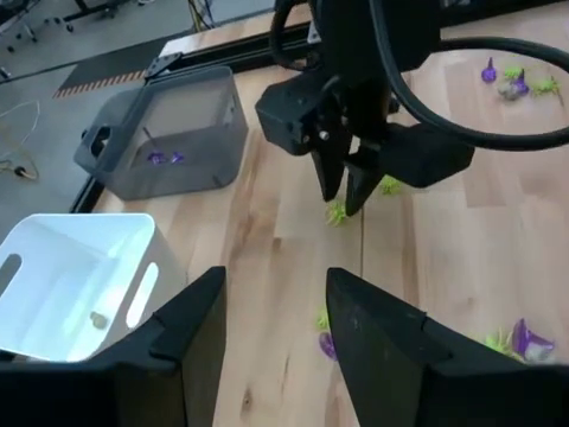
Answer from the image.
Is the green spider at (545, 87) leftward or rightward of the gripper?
Right.

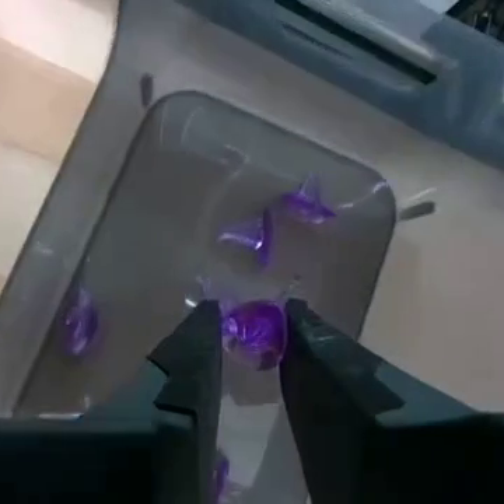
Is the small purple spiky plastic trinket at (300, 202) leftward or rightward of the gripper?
Right.

